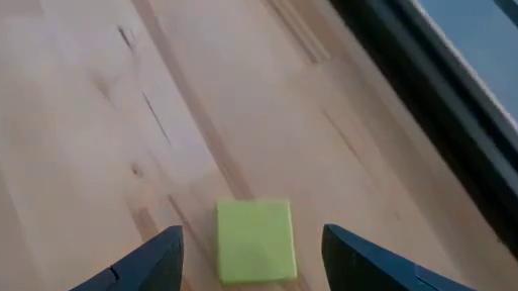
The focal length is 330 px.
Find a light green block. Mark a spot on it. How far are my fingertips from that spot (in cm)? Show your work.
Where the fingertips would meet: pixel (256, 239), depth ≈ 10.9 cm
Light green block: pixel (254, 239), depth ≈ 12.7 cm
Forward = object depth - fingertip depth = 12.7 - 10.9 = 1.8 cm
Right of the fingertips ≈ 0.1 cm
Down from the fingertips ≈ 0.3 cm
Straight-line distance = √(forward² + right² + down²) = √(1.8² + 0.1² + 0.3²) = 1.8 cm
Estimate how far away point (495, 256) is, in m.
0.14
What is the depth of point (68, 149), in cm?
14.9
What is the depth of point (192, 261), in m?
0.14
